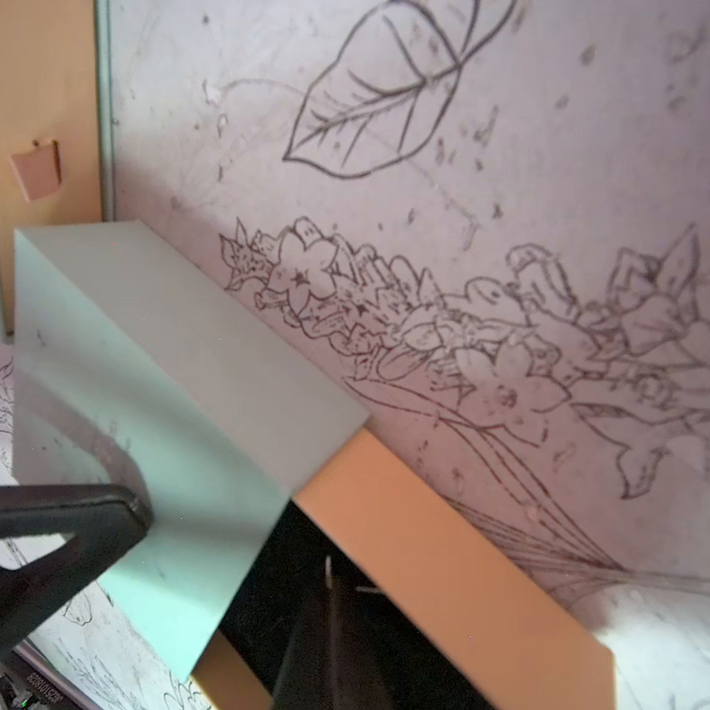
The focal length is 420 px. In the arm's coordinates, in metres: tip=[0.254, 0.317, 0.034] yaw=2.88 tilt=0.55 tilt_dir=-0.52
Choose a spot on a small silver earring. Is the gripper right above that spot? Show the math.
Small silver earring: pixel (328, 570)
Spot straight below the gripper: (379, 531)
Offset right in the picture ≈ -0.002 m
Offset up in the picture ≈ 0.007 m, after correcting for the viewing angle (in raw pixels, the point is below the landing spot)
Picture right, in the arm's axes = (cos(yaw), sin(yaw)) = (cos(2.88), sin(2.88)) = (-0.966, 0.259)
Picture up, in the arm's axes = (-sin(yaw), cos(yaw)) = (-0.259, -0.966)
Move = offset right * picture right + offset up * picture up = -0.002 * (-0.966, 0.259) + 0.007 * (-0.259, -0.966) = (0.000, -0.007) m
New position = tip + move = (0.254, 0.317) + (0.000, -0.007) = (0.254, 0.310) m
Length of the move = sqrt(0.000^2 + (-0.007)^2) = 0.007 m
Lined up (within 0.02 m)? 0.007 < 0.02, so yes
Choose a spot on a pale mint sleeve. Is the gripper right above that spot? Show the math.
Pale mint sleeve: pixel (163, 361)
Spot straight below the gripper: (379, 531)
Offset right in the picture ≈ -0.036 m
Offset up in the picture ≈ 0.050 m
Picture right, in the arm's axes = (cos(yaw), sin(yaw)) = (cos(2.88), sin(2.88)) = (-0.966, 0.259)
Picture up, in the arm's axes = (-sin(yaw), cos(yaw)) = (-0.259, -0.966)
Move = offset right * picture right + offset up * picture up = -0.036 * (-0.966, 0.259) + 0.050 * (-0.259, -0.966) = (0.022, -0.058) m
New position = tip + move = (0.254, 0.317) + (0.022, -0.058) = (0.276, 0.259) m
Length of the move = sqrt(0.022^2 + (-0.058)^2) = 0.062 m
Lined up (within 0.02 m)? 0.062 >= 0.02, so no
